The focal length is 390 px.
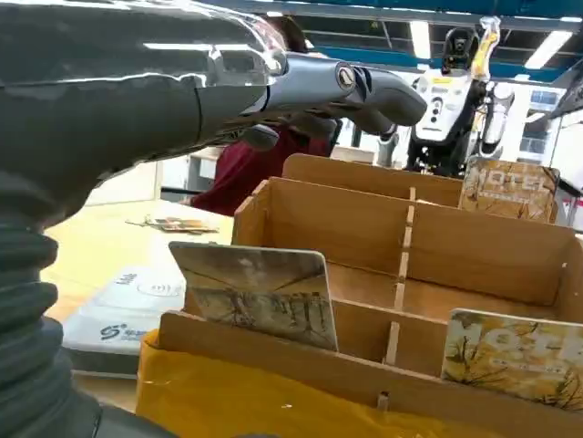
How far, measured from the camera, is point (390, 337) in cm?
15.2

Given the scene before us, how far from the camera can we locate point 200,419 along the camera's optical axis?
0.151 metres

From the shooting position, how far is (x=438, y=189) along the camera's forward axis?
0.254 m

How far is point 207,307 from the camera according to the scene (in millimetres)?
154

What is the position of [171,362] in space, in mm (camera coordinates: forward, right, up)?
(161, -48, -58)

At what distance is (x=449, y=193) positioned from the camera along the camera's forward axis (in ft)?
0.828

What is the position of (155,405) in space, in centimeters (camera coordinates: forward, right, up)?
(15.7, -5.3, -7.4)

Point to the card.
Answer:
[254,293]

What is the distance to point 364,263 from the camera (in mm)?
253

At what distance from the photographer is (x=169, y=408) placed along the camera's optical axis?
15.6 cm

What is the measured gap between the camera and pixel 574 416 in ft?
0.391
